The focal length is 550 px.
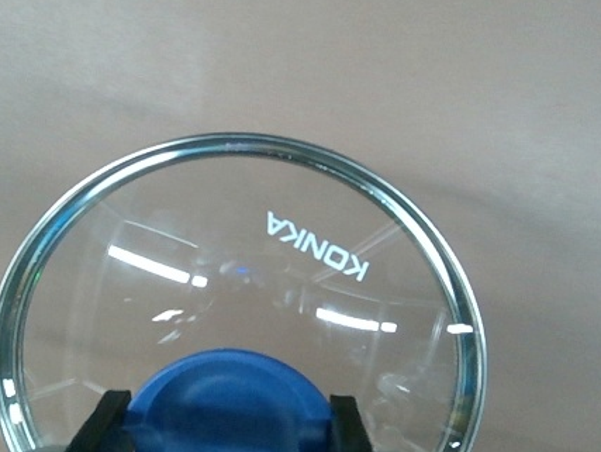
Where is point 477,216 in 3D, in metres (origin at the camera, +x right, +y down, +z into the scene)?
(0.119, -0.006, 0.376)

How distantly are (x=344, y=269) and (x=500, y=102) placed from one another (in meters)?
0.151

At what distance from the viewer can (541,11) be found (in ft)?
1.160

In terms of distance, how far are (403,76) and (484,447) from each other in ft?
0.896

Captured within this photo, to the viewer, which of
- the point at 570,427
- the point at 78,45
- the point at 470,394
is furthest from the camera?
the point at 570,427

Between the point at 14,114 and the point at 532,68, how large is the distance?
1.123 feet

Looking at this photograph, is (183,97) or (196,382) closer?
(196,382)

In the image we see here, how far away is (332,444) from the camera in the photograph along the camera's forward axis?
138mm

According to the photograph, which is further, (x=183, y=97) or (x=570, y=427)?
(x=570, y=427)

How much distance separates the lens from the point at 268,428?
0.483 feet

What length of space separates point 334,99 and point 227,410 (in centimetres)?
25.5

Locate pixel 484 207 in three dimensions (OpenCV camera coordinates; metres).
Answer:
(0.123, -0.012, 0.375)

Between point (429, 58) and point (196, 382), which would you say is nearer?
point (196, 382)

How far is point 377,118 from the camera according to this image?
1.191 ft

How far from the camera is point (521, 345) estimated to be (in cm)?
39.4

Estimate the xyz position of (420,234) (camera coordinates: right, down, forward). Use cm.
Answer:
(4.1, 0.3, 19.2)

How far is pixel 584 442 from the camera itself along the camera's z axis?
1.341ft

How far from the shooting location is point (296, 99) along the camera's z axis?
0.359 meters

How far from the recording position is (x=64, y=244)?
1.102ft

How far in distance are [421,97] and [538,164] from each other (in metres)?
0.090

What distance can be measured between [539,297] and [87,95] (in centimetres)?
33.8

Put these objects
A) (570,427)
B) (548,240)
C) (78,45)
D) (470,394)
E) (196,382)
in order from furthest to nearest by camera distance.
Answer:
(570,427)
(548,240)
(78,45)
(470,394)
(196,382)

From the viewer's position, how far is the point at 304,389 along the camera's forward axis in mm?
147
